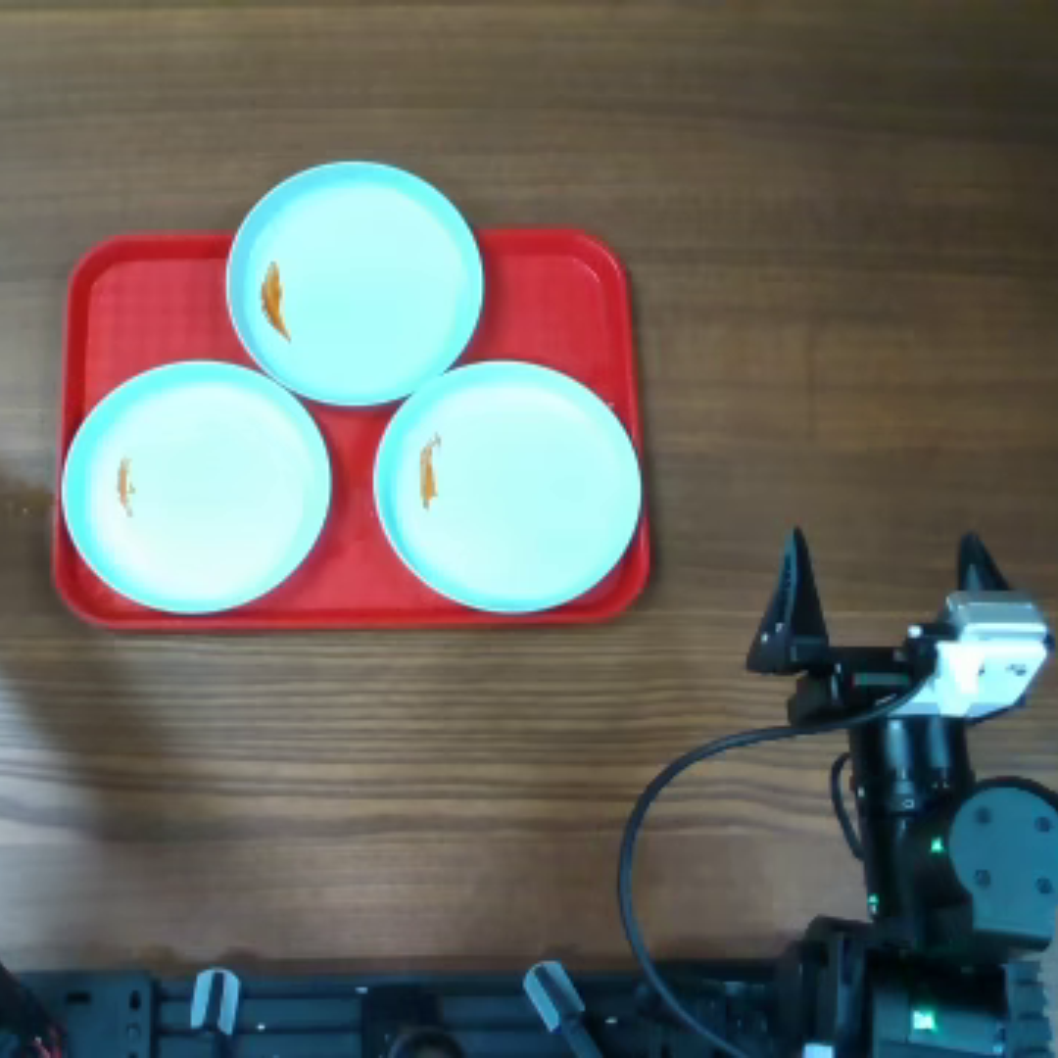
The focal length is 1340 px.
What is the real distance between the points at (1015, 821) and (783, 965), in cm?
18.8
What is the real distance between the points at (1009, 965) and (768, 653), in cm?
18.6
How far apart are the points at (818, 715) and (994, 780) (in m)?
0.127
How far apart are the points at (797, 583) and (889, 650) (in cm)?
5.7
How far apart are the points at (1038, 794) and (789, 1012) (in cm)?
19.9
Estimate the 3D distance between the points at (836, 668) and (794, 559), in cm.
7.0
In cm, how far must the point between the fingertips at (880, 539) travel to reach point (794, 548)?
5.6
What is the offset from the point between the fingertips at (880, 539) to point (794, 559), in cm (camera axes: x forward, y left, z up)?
-2.1, 5.4, -1.1
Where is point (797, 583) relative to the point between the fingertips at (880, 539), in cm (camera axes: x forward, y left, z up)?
-3.5, 5.7, -2.3
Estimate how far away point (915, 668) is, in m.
0.683
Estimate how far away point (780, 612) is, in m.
0.739
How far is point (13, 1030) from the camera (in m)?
0.722
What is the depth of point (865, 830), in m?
0.686
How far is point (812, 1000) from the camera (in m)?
0.707
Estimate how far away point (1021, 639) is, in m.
0.693
